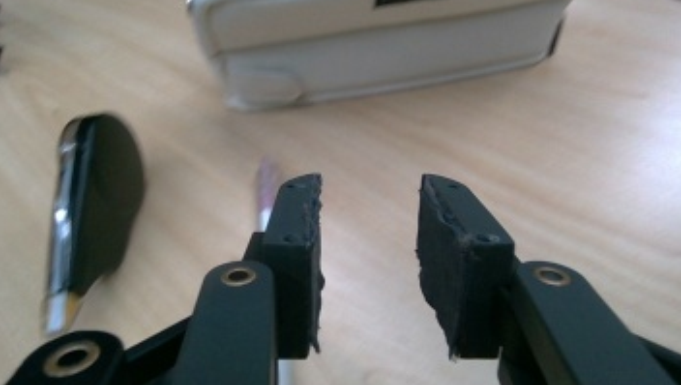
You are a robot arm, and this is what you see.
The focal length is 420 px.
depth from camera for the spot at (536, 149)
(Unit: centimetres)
21.8
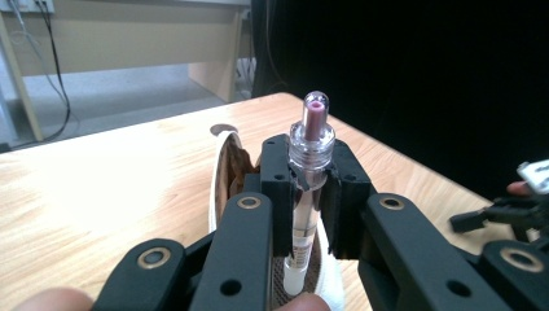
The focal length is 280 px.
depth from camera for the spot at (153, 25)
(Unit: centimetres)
143.8
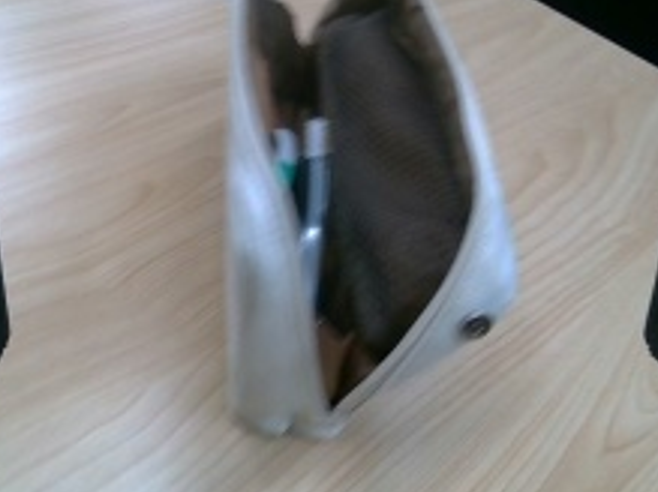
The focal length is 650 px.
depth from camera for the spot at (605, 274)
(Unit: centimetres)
35.7
